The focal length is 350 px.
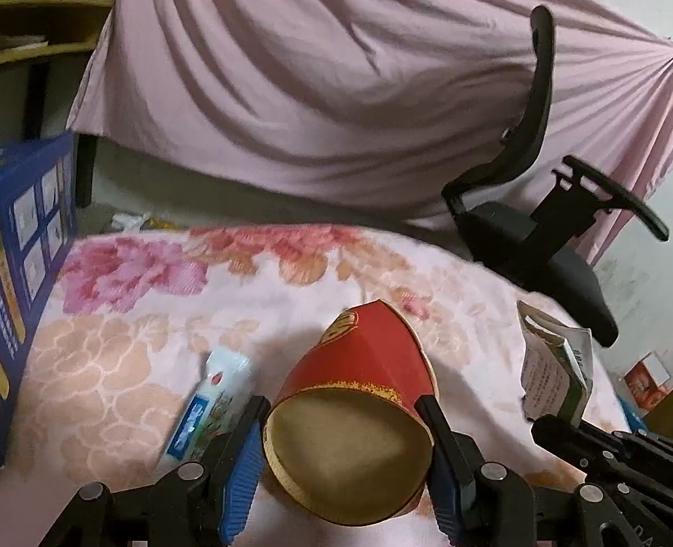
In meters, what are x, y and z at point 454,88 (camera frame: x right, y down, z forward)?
(0.321, -0.522, 0.836)

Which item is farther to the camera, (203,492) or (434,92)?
(434,92)

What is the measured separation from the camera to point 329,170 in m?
0.961

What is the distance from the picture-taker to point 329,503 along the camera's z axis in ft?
0.299

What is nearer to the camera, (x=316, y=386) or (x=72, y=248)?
(x=316, y=386)

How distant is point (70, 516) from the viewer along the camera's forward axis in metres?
0.045

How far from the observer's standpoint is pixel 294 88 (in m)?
0.829

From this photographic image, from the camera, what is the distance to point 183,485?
0.064m

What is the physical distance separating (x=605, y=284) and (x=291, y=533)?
1.717 m

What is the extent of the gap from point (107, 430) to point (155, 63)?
0.975 m

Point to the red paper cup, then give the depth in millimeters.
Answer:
(356, 415), 88 millimeters

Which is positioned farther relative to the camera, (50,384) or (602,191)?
(602,191)

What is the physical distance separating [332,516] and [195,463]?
48 mm

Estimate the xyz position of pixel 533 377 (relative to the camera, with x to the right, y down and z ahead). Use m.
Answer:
(0.103, 0.052, 0.156)

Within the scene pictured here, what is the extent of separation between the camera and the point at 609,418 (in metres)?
0.219

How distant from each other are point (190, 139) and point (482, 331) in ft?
2.946

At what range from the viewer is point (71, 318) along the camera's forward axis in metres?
0.131

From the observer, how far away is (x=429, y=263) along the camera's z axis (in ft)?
0.931
